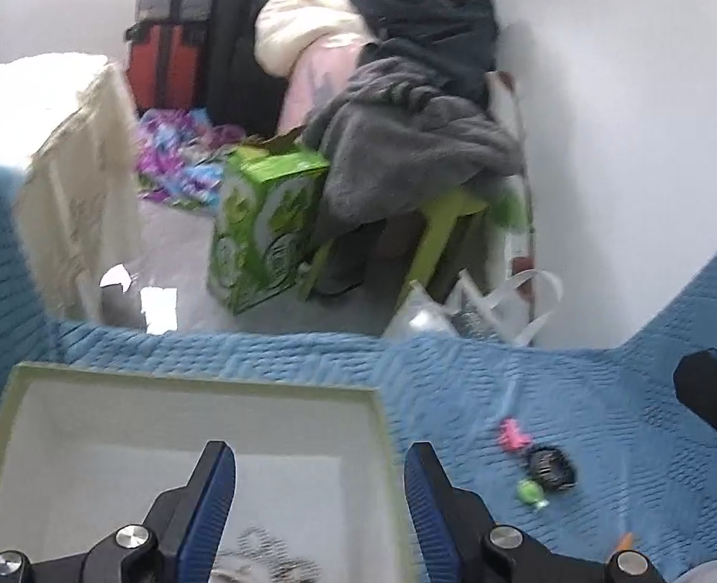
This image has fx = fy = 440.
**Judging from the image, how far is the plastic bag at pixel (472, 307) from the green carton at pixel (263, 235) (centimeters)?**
around 42.6 cm

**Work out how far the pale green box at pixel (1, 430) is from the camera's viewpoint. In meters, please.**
around 0.192 m

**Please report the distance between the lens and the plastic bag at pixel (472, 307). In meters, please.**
around 0.803 m

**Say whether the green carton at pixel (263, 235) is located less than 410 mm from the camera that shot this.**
no

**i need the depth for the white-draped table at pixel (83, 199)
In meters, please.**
around 0.519 m

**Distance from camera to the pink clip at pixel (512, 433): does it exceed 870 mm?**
no

